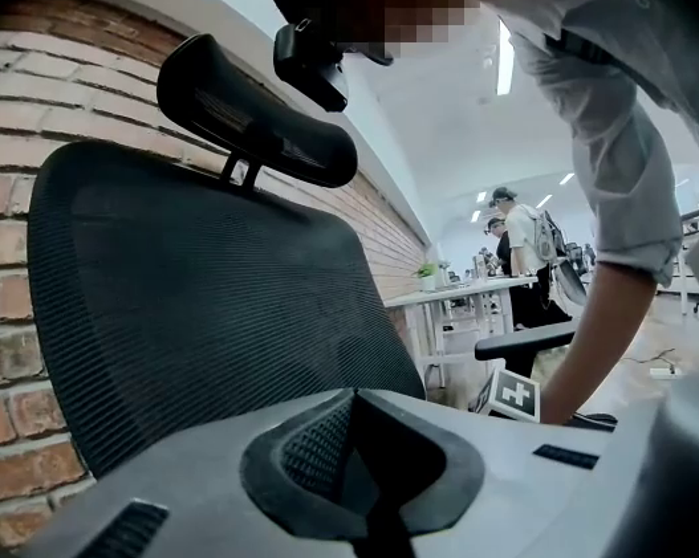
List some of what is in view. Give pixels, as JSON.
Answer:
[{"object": "backrest", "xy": [194, 313]}]

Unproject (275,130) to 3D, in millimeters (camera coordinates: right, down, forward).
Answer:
(-132, -267, 305)

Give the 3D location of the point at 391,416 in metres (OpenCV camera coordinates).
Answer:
(0.017, 0.055, 0.068)

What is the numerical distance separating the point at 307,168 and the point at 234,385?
0.39m

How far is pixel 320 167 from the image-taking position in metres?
0.39

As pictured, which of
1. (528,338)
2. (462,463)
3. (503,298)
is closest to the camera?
(462,463)

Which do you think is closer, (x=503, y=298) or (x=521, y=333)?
(x=521, y=333)

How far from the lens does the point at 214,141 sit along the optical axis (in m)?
0.23

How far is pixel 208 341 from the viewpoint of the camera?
166 mm

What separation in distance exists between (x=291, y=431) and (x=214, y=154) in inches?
20.11

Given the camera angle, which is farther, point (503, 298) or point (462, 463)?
point (503, 298)

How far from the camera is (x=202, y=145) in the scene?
1.065ft

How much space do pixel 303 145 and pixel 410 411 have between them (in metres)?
0.44

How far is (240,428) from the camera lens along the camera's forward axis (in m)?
0.06

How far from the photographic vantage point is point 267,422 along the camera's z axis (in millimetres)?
66

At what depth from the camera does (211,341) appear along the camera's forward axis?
0.17 m

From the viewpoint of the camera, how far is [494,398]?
0.12 m

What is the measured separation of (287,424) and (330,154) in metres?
0.46
